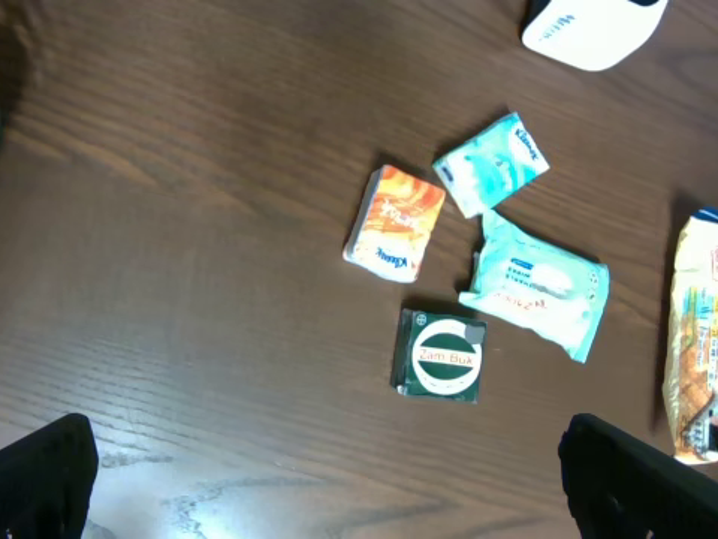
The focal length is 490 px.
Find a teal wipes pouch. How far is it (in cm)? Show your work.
Location: (540, 286)
Edge pixels: (476, 258), (600, 317)
Apparent span = √((600 - 476)² + (317 - 258)²) = 137 px
True span ≈ 11.2 cm
Distance = focal length × true span / apparent span = 490 × 11.2 / 137 = 40.1 cm
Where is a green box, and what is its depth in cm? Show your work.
Location: (437, 357)
Edge pixels: (395, 351), (481, 361)
Apparent span = √((481 - 395)² + (361 - 351)²) = 87 px
True span ≈ 6.5 cm
Distance = focal length × true span / apparent span = 490 × 6.5 / 87 = 36.6 cm
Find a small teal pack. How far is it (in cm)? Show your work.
Location: (488, 169)
Edge pixels: (451, 193), (532, 140)
Apparent span = √((532 - 451)² + (193 - 140)²) = 97 px
True span ≈ 7.6 cm
Distance = focal length × true span / apparent span = 490 × 7.6 / 97 = 38.4 cm
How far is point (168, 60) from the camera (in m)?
0.346
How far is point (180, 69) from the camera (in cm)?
34.7
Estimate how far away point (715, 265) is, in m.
0.409
